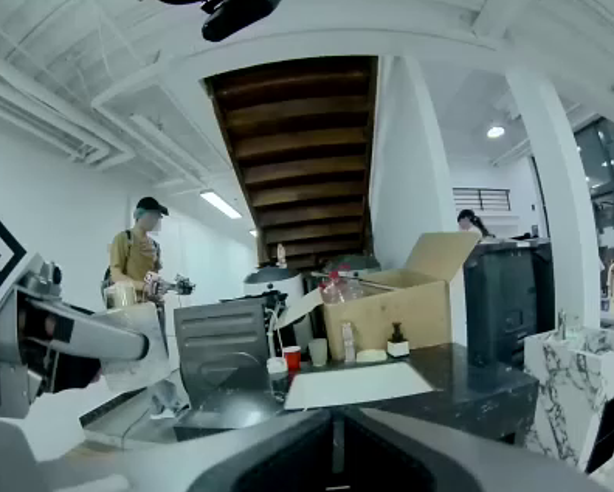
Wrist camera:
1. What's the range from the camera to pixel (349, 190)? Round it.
Roughly 242 centimetres.
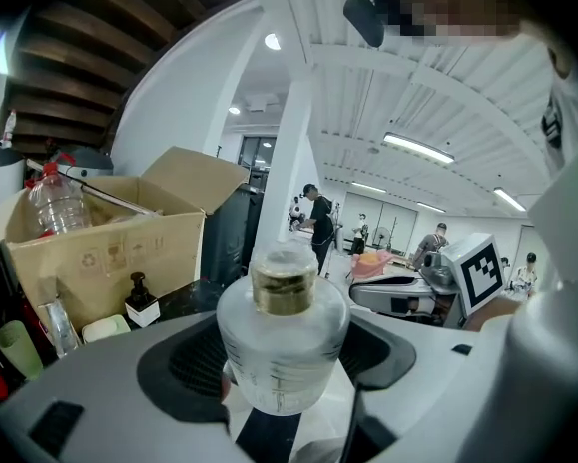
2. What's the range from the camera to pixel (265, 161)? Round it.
Roughly 574 centimetres.
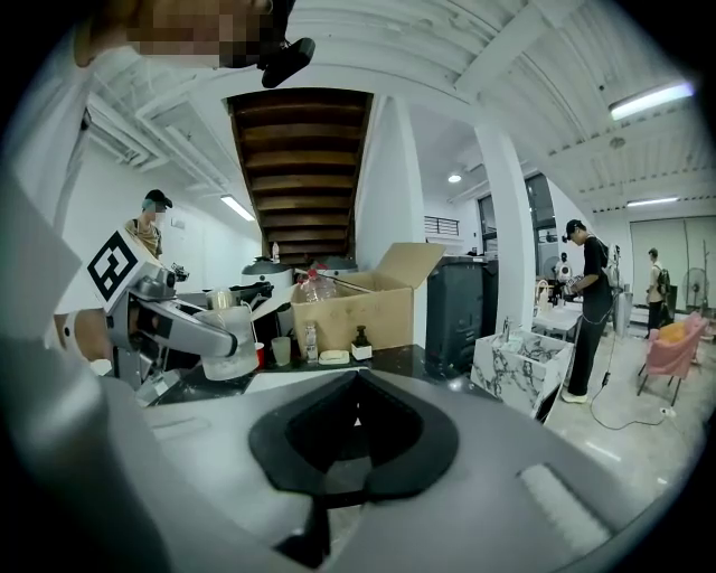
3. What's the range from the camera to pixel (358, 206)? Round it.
Roughly 237 centimetres.
